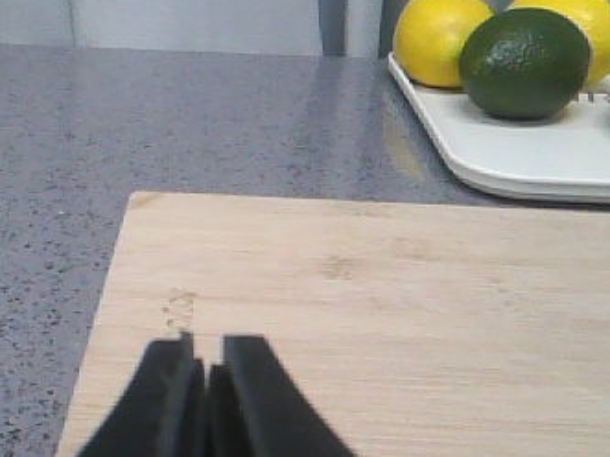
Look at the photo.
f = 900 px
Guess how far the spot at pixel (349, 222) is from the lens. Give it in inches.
14.2 in
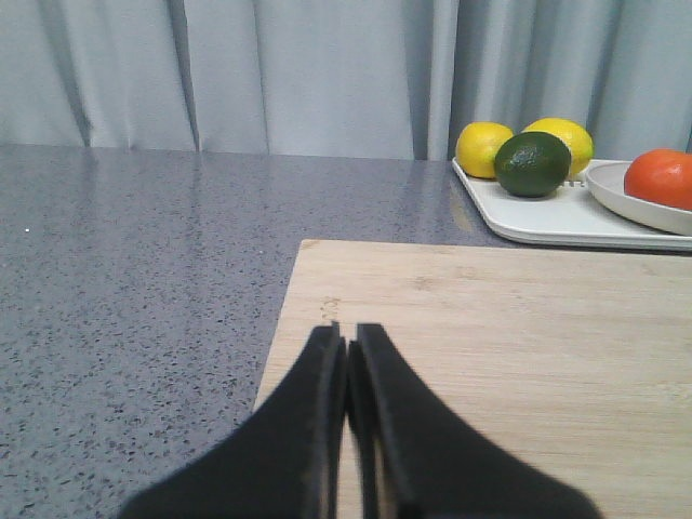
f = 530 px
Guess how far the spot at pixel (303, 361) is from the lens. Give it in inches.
4.0 in
